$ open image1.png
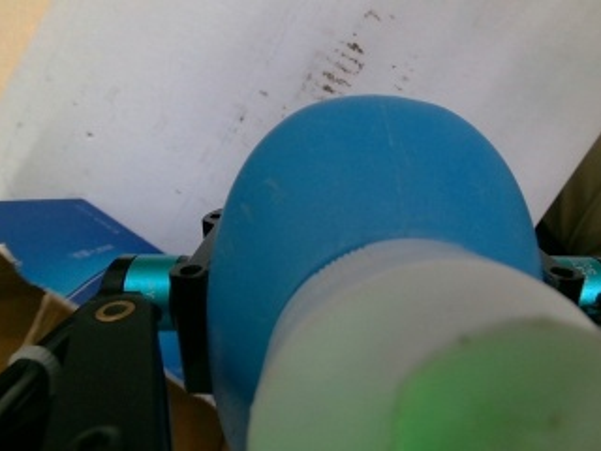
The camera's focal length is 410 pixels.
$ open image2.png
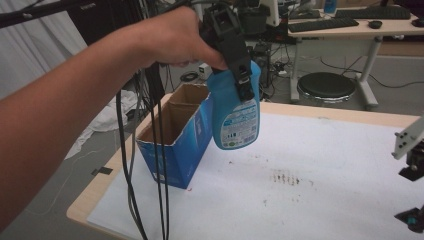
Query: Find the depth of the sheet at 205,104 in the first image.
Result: ~39.3 cm
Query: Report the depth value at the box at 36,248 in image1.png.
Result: ~27.9 cm
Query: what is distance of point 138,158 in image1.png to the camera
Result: ~40.3 cm
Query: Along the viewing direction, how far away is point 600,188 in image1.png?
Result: ~48.5 cm
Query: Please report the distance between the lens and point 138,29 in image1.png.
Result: ~39.0 cm
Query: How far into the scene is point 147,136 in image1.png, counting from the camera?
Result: ~40.0 cm
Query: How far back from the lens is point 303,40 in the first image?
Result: ~38.0 cm
